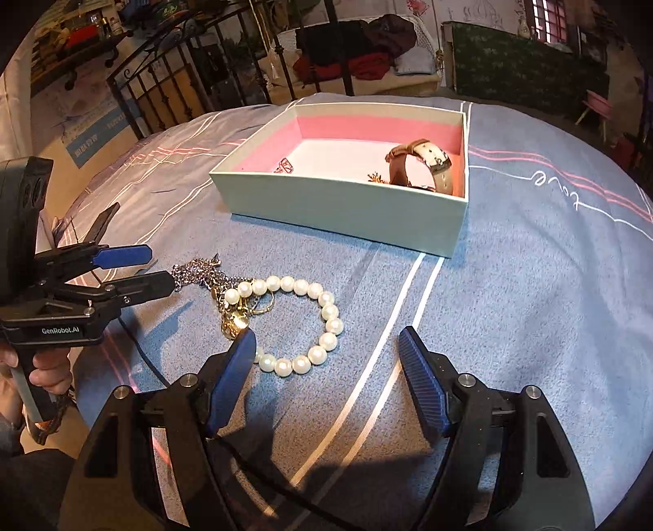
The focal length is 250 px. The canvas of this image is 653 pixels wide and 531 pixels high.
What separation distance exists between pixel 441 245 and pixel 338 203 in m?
0.072

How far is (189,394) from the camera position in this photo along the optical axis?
0.208 feet

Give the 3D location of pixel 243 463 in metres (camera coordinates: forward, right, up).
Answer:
(0.091, -0.041, -0.100)

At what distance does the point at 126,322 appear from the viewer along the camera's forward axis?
6.38 inches

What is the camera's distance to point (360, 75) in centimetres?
112.5

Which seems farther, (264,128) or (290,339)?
(264,128)

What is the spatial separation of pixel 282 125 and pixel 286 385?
0.869 ft

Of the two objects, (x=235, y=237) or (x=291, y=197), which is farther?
(x=235, y=237)

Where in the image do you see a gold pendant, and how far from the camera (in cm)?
(237,321), 14.7 cm

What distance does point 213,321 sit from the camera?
0.506 feet

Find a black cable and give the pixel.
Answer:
(154, 369)

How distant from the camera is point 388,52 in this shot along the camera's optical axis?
3.591ft

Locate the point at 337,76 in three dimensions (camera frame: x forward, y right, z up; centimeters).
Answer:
(117.1, 6.9, 109.1)

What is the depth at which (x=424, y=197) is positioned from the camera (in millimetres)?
127

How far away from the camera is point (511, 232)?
0.147 m

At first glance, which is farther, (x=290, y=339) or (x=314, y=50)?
(x=314, y=50)

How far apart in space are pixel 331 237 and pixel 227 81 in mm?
1802

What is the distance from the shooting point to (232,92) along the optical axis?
4.524 ft

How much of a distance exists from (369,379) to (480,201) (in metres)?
0.162

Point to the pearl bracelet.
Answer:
(327, 311)
